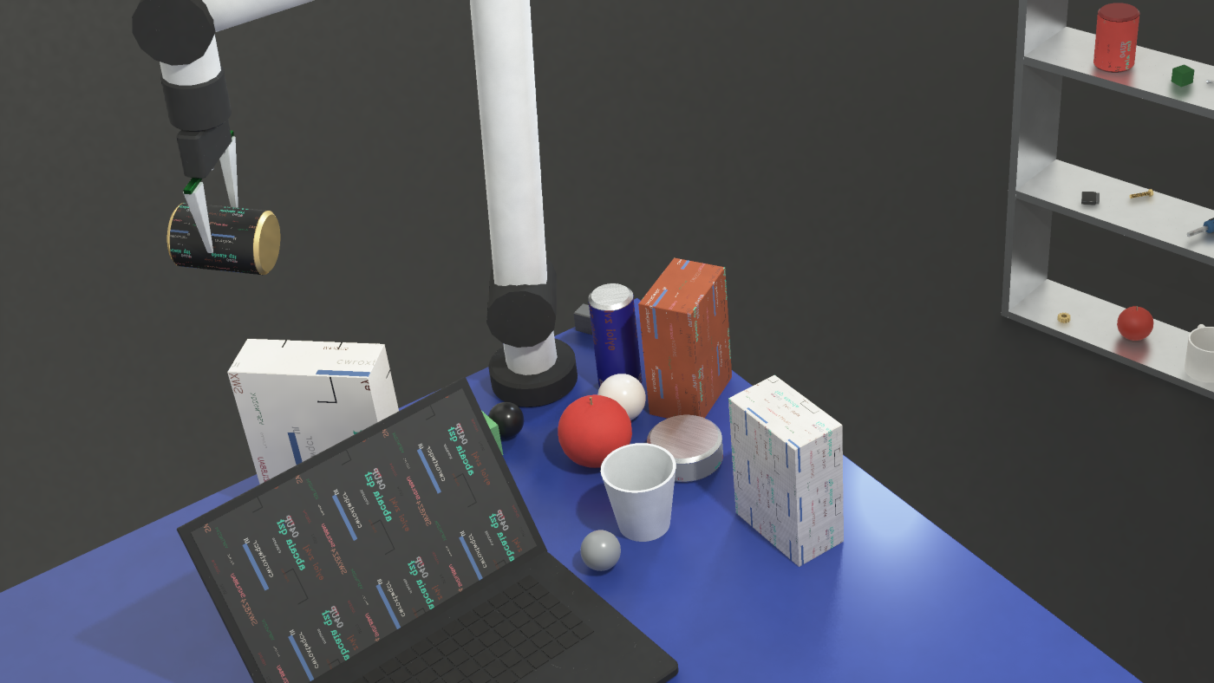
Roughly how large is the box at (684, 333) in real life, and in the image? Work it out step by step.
Real size ~ 18.1 cm
Edges: (680, 259), (689, 414)
Size in the image = sqrt((689 - 680)**2 + (414 - 259)**2) = 155 px
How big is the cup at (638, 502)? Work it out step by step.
Real size ~ 10.5 cm
Edges: (638, 443), (638, 541)
Size in the image = 541 - 443 = 98 px
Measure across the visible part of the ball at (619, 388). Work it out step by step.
Real size ~ 5.3 cm
Edges: (606, 379), (643, 406)
Size in the image = sqrt((643 - 606)**2 + (406 - 379)**2) = 46 px
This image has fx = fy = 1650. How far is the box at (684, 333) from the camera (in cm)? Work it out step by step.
Distance from the camera = focal length * real size / size in the image = 1650 * 18.1 / 155 = 192.7 cm
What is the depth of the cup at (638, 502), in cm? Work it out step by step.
Distance from the camera = focal length * real size / size in the image = 1650 * 10.5 / 98 = 176.8 cm
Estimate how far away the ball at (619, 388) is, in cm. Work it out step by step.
Distance from the camera = focal length * real size / size in the image = 1650 * 5.3 / 46 = 190.1 cm
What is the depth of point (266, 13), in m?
1.701
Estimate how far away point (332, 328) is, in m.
3.728
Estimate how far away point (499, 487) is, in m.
1.742
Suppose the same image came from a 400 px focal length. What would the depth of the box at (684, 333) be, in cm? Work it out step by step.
Distance from the camera = focal length * real size / size in the image = 400 * 18.1 / 155 = 46.7 cm
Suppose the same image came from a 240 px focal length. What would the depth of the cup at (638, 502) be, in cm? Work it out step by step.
Distance from the camera = focal length * real size / size in the image = 240 * 10.5 / 98 = 25.7 cm
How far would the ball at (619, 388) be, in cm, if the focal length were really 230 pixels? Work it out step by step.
Distance from the camera = focal length * real size / size in the image = 230 * 5.3 / 46 = 26.5 cm
